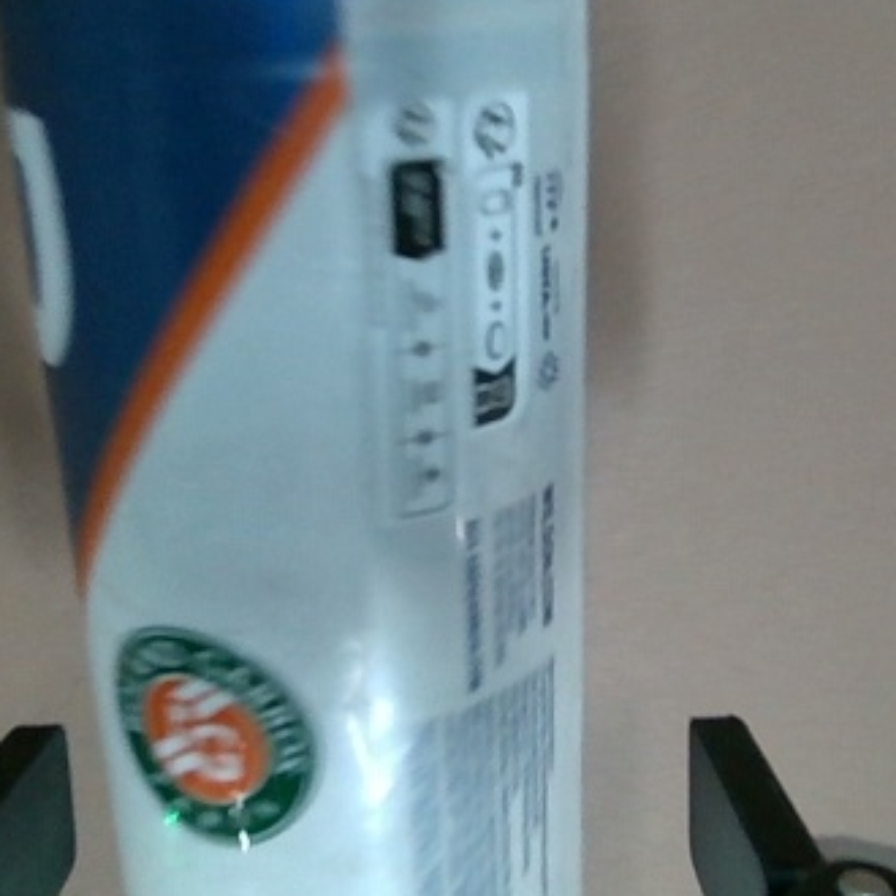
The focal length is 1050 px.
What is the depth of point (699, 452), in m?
0.195
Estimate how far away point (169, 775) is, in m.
0.137
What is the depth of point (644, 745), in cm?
21.4
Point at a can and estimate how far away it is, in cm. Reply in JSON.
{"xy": [297, 104], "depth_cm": 11.3}
